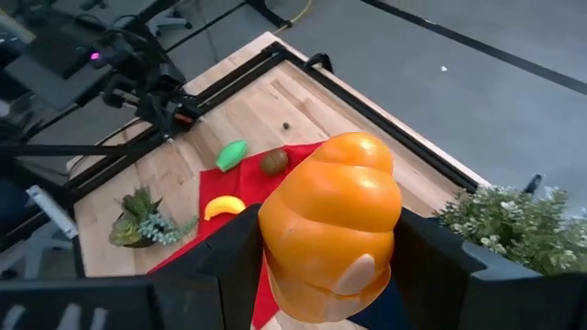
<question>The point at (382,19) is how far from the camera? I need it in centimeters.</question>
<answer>224.5</answer>
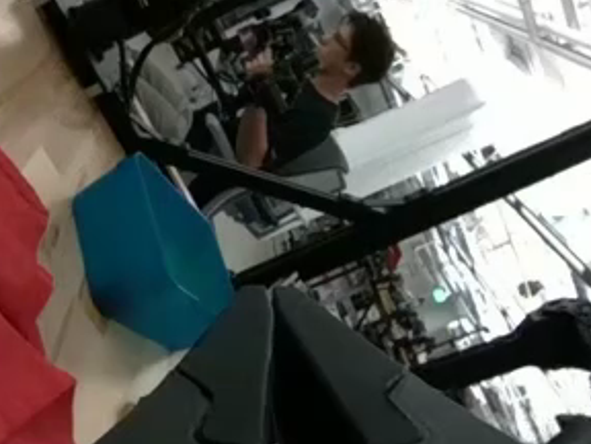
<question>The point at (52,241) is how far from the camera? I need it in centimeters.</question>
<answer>47.1</answer>
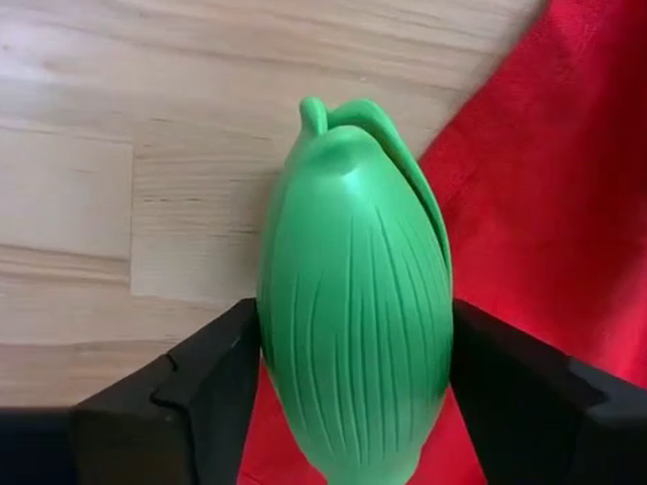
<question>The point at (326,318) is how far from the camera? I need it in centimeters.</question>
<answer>7.8</answer>
